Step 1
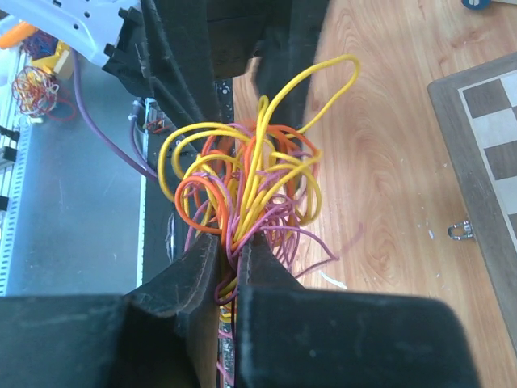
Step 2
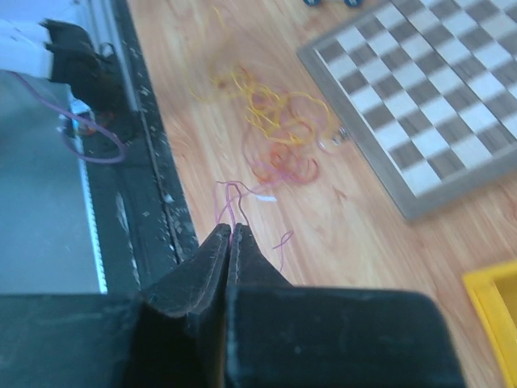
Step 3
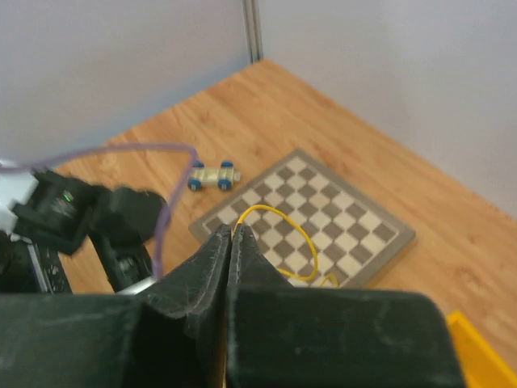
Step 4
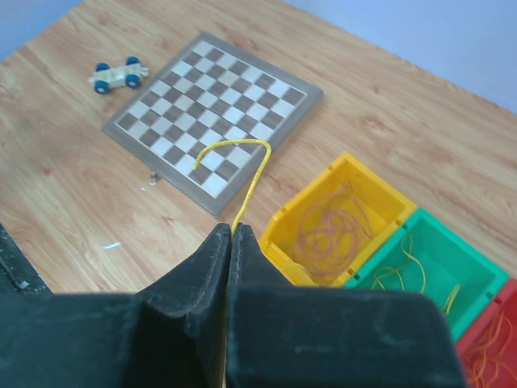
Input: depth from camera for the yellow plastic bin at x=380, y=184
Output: approximately 463 mm
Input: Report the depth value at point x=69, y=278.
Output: approximately 528 mm
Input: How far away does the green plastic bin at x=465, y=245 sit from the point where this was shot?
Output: approximately 419 mm
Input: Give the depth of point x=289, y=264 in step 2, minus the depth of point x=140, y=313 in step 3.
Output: 403 mm
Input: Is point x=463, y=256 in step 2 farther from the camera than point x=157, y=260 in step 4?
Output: no
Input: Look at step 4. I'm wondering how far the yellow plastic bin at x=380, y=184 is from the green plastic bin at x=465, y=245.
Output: approximately 120 mm
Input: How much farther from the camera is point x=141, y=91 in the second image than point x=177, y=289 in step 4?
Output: 523 mm
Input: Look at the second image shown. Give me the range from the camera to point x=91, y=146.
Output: approximately 589 mm
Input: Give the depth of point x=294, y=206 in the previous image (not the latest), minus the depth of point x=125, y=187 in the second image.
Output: 106 mm
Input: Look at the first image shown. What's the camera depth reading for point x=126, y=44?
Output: approximately 396 mm
